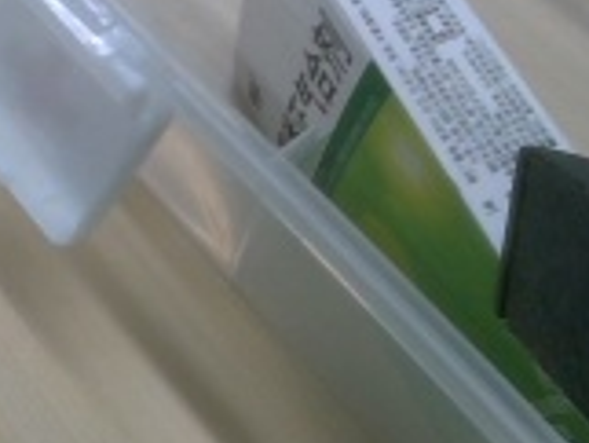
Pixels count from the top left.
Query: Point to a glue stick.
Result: no glue stick visible
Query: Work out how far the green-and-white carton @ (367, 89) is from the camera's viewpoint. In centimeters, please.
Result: 18.4 cm
